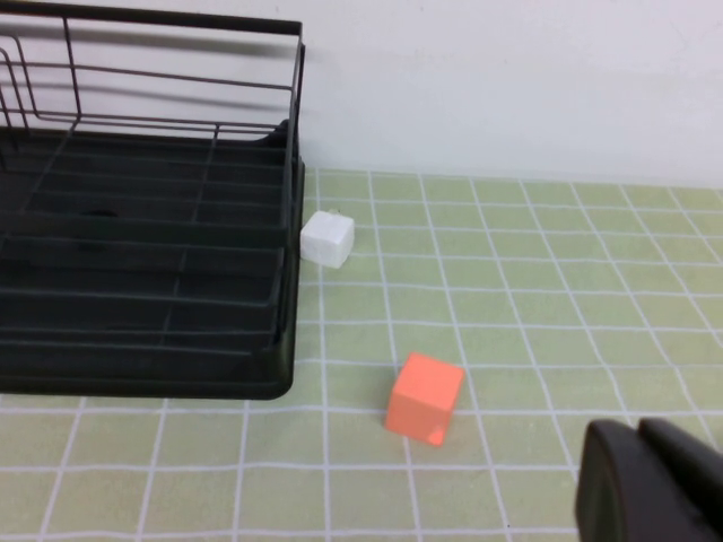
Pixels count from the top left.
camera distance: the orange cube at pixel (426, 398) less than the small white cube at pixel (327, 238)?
yep
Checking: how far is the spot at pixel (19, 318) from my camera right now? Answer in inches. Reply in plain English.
Seen from the camera, the spot at pixel (19, 318) lies at a depth of 16.4in.
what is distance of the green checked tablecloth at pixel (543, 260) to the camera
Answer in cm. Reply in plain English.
The range from the camera to the green checked tablecloth at pixel (543, 260) is 54.0cm.
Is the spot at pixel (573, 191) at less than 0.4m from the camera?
nope
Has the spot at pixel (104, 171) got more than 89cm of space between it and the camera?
nope
